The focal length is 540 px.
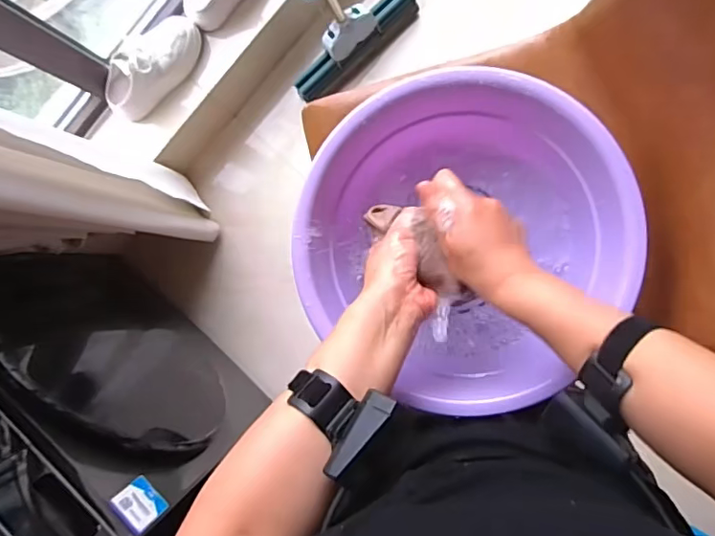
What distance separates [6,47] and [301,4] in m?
0.671

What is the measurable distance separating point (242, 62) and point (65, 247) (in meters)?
0.631

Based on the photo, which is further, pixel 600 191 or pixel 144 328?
pixel 144 328

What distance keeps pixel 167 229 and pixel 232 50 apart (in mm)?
478

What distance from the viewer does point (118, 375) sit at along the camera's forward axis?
144.5cm

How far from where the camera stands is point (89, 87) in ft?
4.166

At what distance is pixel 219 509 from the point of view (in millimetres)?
365

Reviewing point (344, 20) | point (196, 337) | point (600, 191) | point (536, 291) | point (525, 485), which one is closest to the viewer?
point (525, 485)

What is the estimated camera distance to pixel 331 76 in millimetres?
1402

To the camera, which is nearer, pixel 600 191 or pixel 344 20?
pixel 600 191

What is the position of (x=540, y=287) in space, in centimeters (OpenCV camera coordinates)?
(15.3, 1.6, 45.0)

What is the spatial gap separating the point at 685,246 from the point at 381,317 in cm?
28.4

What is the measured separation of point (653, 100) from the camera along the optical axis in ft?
1.561

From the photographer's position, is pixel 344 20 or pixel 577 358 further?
pixel 344 20

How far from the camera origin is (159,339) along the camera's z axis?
1.455m

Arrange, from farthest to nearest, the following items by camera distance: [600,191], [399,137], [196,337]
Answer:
1. [196,337]
2. [399,137]
3. [600,191]

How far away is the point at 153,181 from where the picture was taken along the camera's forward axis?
1.344 metres

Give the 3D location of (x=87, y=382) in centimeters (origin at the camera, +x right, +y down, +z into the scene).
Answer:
(-62.8, 26.6, 126.9)

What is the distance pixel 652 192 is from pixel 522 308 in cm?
21.3

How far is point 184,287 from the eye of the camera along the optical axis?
1431 mm

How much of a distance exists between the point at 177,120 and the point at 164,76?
0.440 ft

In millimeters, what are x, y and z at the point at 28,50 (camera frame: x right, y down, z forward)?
(-673, -446, 1118)

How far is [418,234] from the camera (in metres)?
0.502
